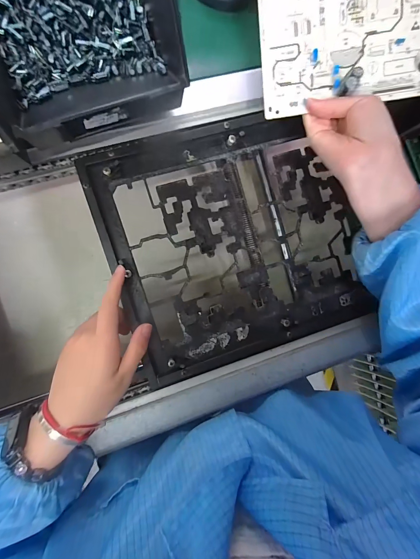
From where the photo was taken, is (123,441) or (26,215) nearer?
(123,441)

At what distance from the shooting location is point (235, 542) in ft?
0.590

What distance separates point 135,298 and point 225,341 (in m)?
0.115

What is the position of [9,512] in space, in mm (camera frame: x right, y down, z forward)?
(-155, 181, 204)

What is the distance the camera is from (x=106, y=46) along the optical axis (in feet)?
0.819

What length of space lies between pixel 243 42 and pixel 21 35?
0.218 m

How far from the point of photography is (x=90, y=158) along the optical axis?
0.888 ft

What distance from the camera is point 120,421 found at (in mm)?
283

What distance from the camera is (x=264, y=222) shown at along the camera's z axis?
42.0 cm

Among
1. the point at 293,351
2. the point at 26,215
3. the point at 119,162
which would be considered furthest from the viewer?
the point at 26,215

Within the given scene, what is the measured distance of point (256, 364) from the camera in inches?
11.96

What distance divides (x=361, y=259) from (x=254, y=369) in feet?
0.533

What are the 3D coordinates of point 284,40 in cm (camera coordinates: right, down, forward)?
(7.2, -23.0, 25.3)

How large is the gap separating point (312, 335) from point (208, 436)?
0.545ft

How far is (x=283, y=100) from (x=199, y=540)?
0.365m

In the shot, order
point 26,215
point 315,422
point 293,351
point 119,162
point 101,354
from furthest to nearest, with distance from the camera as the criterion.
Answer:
point 26,215
point 293,351
point 119,162
point 315,422
point 101,354

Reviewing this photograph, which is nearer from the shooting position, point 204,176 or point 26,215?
point 204,176

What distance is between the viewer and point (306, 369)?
12.52 inches

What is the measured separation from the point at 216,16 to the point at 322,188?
0.732ft

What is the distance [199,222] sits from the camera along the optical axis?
30.3 cm

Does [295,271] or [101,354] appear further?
[295,271]

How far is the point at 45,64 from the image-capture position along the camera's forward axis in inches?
9.58

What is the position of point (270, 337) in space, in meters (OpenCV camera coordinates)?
(0.072, 0.069, 0.313)
